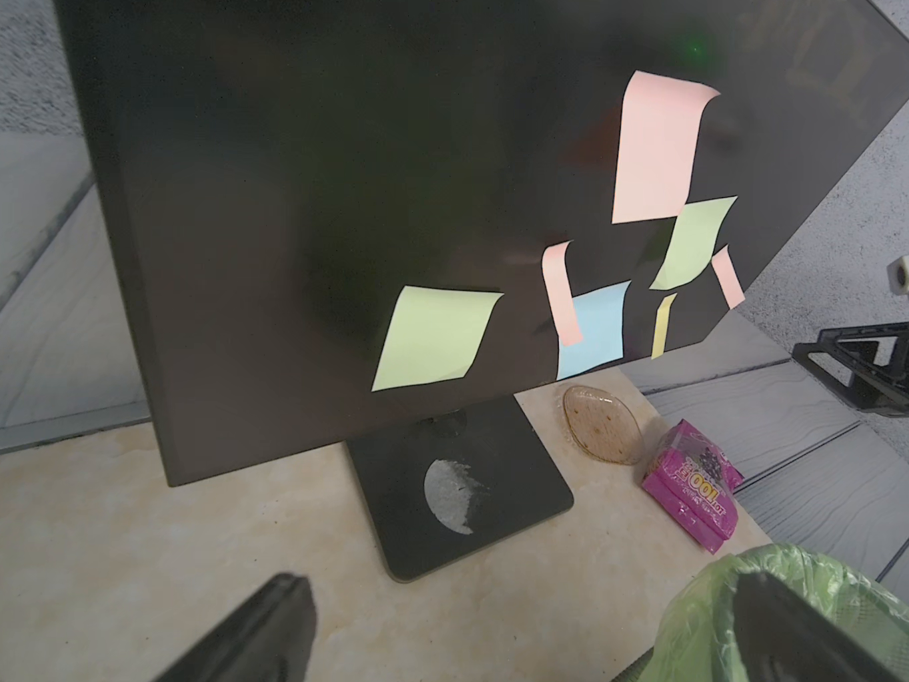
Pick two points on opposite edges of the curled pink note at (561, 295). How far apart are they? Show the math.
Physical span ~ 7.2 cm
Edges: (553, 245), (569, 345)
Span in pixels = sqrt((569 - 553)**2 + (345 - 245)**2) = 101 px
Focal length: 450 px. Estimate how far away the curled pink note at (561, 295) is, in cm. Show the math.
Distance from the camera = focal length * physical span / span in pixels = 450 * 7.2 / 101 = 32.1 cm
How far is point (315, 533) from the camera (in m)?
0.42
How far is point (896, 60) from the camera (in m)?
0.37
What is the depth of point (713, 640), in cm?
23.5
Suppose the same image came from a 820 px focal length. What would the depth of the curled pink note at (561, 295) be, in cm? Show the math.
Distance from the camera = focal length * physical span / span in pixels = 820 * 7.2 / 101 = 58.5 cm
